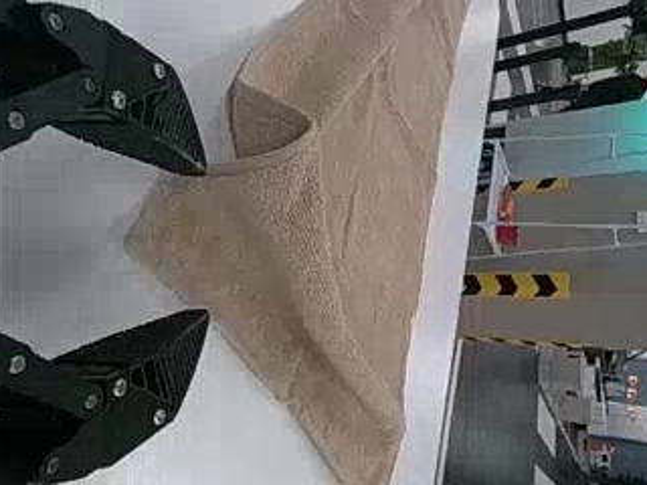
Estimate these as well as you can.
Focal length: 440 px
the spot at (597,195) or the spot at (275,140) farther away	The spot at (597,195)
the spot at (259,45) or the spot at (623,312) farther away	The spot at (623,312)
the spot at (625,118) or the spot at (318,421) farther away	The spot at (625,118)
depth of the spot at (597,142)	227 centimeters
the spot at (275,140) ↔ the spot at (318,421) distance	21 centimeters
